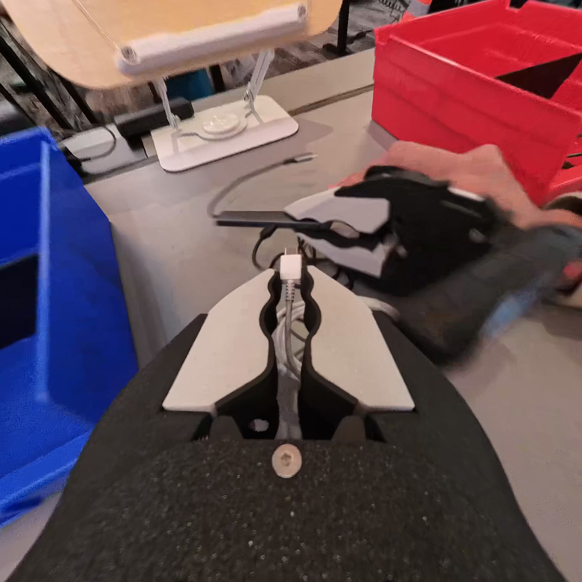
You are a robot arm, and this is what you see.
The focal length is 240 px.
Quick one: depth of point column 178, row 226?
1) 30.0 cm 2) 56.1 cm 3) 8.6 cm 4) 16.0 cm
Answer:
1) 30.0 cm
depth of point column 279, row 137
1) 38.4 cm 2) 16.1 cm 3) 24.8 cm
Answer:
1) 38.4 cm
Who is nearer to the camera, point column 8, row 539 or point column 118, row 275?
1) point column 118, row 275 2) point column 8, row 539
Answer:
2) point column 8, row 539
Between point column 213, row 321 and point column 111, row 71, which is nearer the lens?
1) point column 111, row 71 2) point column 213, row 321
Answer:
2) point column 213, row 321
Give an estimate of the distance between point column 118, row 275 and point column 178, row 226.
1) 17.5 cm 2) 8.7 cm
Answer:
2) 8.7 cm
